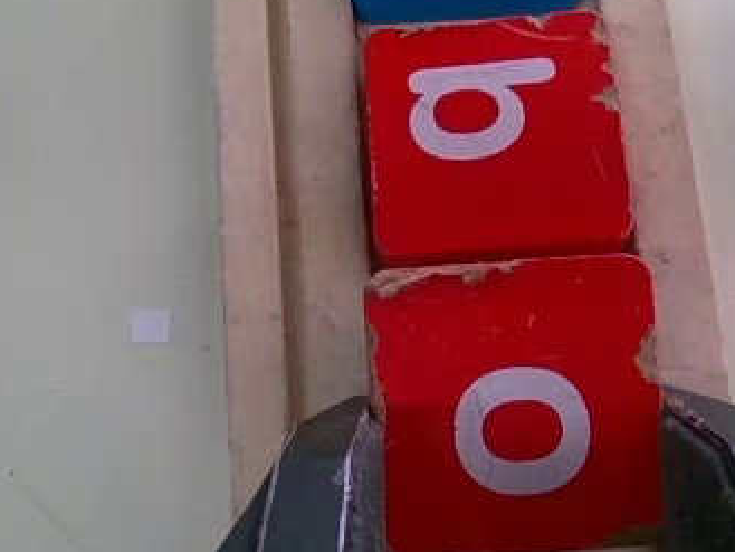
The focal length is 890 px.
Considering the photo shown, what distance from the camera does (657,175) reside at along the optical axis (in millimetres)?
107

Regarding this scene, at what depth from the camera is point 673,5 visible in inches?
4.66

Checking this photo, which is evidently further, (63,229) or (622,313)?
(63,229)

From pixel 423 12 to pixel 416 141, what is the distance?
0.021 metres

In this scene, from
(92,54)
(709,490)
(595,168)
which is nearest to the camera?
(709,490)

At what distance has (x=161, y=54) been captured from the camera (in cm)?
12.5

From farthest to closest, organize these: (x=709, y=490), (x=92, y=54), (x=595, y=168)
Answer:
(x=92, y=54) → (x=595, y=168) → (x=709, y=490)

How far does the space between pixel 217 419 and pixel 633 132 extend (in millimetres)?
62

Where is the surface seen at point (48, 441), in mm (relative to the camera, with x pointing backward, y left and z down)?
(-111, 40, 21)

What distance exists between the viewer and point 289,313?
0.108 metres

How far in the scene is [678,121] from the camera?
0.357ft

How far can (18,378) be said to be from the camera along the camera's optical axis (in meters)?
0.114

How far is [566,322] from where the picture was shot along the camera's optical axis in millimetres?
90

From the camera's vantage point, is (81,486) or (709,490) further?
(81,486)

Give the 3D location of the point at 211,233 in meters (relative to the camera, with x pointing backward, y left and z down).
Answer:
(-0.116, 0.020, -0.005)

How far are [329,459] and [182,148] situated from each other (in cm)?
5.6

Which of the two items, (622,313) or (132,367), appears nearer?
(622,313)

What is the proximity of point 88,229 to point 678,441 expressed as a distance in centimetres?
7.9

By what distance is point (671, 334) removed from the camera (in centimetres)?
10.1

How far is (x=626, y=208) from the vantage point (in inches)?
3.92

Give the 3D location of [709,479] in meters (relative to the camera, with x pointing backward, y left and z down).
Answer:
(-0.074, -0.030, 0.018)

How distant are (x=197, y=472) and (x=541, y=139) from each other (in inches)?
2.25

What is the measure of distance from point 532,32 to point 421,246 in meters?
0.030
